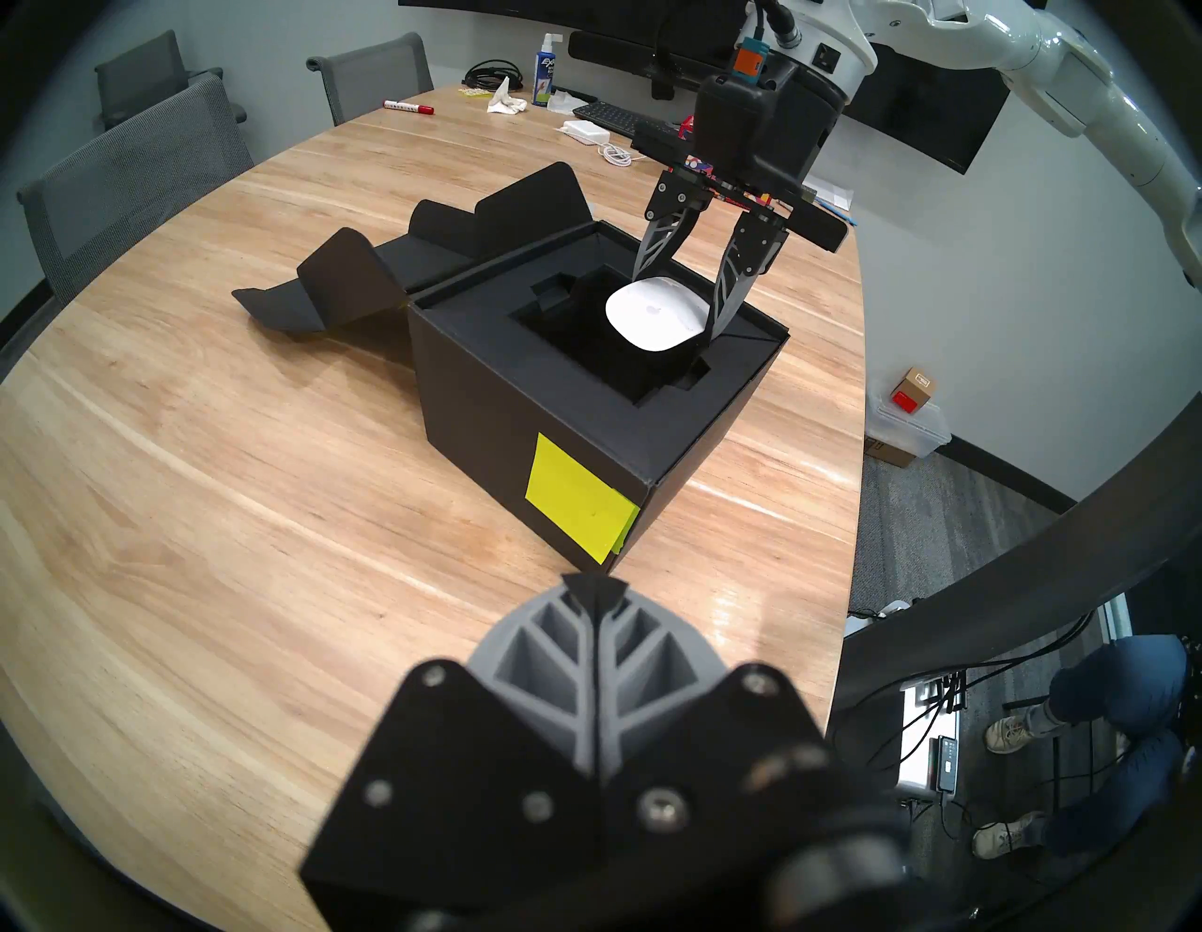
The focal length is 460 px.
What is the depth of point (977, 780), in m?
1.027
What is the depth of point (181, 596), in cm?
29.5
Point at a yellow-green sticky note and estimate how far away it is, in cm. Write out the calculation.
Location: (576, 507)
Edge pixels: (531, 469), (623, 539)
Span in the image = √((623 − 531)² + (539 − 469)²) = 116 px
True span ≈ 8.3 cm
Distance from the camera = focal length × true span ÷ span in the image = 460 × 8.3 ÷ 116 = 32.9 cm
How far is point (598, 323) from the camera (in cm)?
43.4
